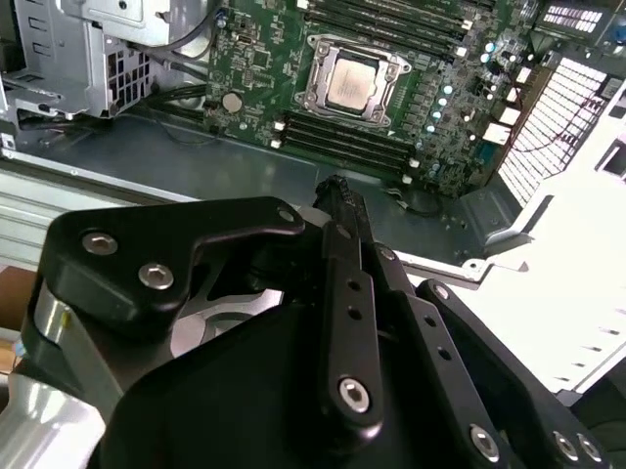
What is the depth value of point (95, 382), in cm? 7.0 centimeters
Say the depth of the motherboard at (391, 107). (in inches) 15.7 inches
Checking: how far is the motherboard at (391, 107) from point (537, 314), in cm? 38.1 centimeters
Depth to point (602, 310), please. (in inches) 21.3 inches
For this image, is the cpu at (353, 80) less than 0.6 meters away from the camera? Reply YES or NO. YES
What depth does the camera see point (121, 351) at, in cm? 7.1 centimeters
